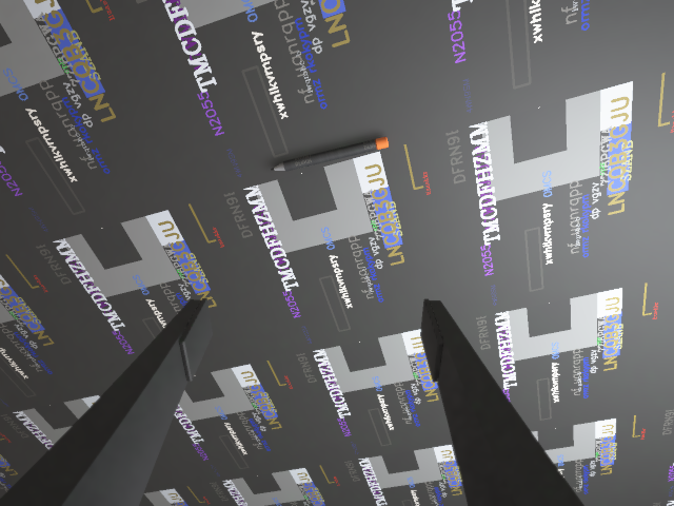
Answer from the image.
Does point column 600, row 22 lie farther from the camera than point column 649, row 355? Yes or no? No
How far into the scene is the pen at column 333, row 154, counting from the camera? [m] 0.386 m
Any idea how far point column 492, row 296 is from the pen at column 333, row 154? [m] 0.241 m
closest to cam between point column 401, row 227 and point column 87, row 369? Point column 401, row 227
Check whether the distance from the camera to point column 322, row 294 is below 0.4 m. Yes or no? No
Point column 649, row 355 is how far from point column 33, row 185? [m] 0.709 m
